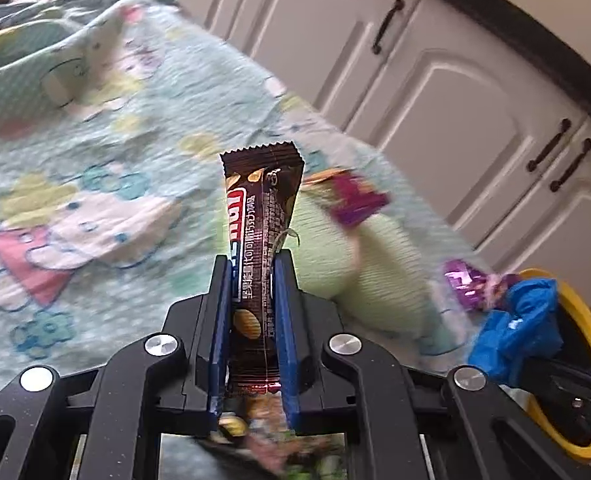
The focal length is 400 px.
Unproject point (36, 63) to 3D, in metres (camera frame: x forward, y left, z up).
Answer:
(0.212, 0.175, 0.115)

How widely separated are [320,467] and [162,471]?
6.8 cm

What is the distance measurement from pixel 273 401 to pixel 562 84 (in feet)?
2.352

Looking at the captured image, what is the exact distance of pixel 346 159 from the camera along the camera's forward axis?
0.342 meters

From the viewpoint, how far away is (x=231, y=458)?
0.142 meters

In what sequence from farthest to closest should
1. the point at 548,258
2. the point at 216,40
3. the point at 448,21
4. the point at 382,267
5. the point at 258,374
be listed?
the point at 548,258 > the point at 448,21 > the point at 216,40 > the point at 382,267 > the point at 258,374

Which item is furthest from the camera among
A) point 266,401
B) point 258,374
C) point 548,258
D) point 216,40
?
point 548,258

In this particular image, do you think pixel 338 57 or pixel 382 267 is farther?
pixel 338 57

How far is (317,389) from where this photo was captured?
3.04 inches

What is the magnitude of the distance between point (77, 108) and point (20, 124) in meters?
0.045

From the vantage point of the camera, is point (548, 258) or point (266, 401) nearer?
point (266, 401)

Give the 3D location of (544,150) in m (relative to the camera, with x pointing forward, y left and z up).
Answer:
(0.644, -0.475, 0.145)

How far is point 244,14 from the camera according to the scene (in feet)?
2.897

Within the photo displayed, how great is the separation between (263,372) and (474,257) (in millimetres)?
295

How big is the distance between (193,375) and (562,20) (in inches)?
53.18

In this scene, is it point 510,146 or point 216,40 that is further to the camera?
point 510,146

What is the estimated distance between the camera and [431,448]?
7.2cm

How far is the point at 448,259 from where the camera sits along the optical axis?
32.4cm

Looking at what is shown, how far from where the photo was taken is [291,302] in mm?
101

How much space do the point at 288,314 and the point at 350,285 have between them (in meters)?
0.126

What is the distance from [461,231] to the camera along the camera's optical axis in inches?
32.58

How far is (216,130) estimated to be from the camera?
0.967 ft

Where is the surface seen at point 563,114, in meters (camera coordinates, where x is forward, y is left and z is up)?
(0.599, -0.506, 0.204)
